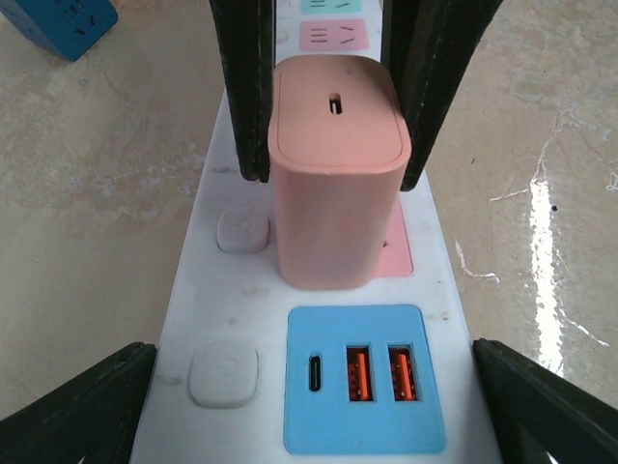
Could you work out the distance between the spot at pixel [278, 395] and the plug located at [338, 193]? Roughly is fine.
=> From the spot at pixel [278, 395] to the plug located at [338, 193] it is 47 mm.
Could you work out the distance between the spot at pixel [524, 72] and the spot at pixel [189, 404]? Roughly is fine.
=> From the spot at pixel [524, 72] to the spot at pixel [189, 404] it is 274 mm.
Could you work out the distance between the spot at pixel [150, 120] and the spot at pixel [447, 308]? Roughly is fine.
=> From the spot at pixel [150, 120] to the spot at pixel [447, 308] it is 253 mm.
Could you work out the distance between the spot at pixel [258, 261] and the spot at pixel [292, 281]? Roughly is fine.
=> From the spot at pixel [258, 261] to the spot at pixel [292, 281] it is 13 mm.
